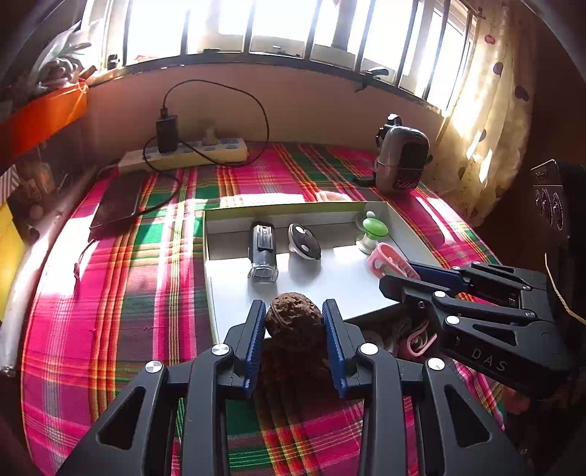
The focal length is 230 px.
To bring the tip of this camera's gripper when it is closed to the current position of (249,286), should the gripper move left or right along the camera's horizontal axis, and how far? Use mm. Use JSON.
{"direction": "left", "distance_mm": 40}

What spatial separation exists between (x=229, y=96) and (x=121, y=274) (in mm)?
418

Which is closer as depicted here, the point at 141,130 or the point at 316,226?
the point at 316,226

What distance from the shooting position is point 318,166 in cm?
43.3

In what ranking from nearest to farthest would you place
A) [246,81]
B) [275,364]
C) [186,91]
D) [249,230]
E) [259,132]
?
[275,364] → [249,230] → [186,91] → [246,81] → [259,132]

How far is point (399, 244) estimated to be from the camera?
0.282m

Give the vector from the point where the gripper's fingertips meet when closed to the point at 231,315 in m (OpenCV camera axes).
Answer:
(-0.052, 0.021, 0.051)

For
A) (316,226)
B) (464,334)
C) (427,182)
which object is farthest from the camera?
(427,182)

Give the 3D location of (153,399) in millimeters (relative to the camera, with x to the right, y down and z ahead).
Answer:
(-43, 46, 48)

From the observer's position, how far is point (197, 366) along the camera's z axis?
0.066 m

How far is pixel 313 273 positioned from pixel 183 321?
0.134 meters

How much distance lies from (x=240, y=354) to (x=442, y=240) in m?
0.372

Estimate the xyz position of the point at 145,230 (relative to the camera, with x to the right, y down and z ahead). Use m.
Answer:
(-0.182, -0.023, 0.235)

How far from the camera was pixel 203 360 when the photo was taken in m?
0.070

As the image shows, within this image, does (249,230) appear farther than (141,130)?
No

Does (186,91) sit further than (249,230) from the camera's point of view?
Yes

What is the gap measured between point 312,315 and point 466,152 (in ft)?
2.711

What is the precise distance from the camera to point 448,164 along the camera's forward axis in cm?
63.1

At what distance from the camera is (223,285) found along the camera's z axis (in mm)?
200

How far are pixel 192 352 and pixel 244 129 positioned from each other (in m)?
0.477

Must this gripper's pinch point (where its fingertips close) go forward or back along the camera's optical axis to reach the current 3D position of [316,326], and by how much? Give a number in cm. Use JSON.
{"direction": "back", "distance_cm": 2.5}

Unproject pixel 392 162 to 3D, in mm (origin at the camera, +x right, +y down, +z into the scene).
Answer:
(173, -151, 345)

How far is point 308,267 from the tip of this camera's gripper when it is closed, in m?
0.106

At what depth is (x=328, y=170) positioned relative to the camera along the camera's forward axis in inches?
16.89

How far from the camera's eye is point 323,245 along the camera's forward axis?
261mm

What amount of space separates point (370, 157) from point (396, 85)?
25.3 centimetres

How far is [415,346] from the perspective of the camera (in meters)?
0.170
